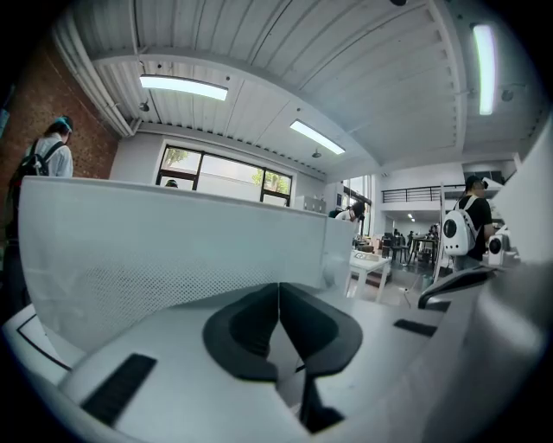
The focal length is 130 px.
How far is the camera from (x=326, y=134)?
7.272ft

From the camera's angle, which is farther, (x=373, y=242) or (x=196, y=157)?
(x=373, y=242)

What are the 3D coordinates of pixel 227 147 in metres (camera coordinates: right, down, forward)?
(-1.143, -1.678, 2.678)

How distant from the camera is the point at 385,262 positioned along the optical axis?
3.687 feet

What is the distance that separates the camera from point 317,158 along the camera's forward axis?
10.680ft

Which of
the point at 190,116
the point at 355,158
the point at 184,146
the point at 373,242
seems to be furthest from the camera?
the point at 373,242

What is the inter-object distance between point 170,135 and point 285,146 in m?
2.64

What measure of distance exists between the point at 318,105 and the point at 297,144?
1.24m

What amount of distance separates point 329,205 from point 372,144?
2.44m

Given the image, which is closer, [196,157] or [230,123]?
[230,123]

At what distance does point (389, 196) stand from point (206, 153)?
6.16 m

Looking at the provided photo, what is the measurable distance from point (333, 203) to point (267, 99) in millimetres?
3816

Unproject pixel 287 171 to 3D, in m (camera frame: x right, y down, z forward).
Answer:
(0.295, -1.388, 3.600)

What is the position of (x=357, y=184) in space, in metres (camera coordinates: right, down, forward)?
(3.100, -1.361, 4.470)

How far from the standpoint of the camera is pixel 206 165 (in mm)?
2707

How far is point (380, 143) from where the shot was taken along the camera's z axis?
202.8 cm

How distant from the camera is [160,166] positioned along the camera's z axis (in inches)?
83.88

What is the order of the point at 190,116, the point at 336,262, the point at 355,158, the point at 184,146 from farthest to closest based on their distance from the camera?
the point at 355,158, the point at 184,146, the point at 190,116, the point at 336,262

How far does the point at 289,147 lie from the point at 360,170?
2013 mm

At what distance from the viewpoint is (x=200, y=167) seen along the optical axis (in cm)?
262.1

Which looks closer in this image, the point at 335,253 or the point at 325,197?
the point at 335,253

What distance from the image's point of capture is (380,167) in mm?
2583

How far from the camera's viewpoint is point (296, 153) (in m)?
3.11
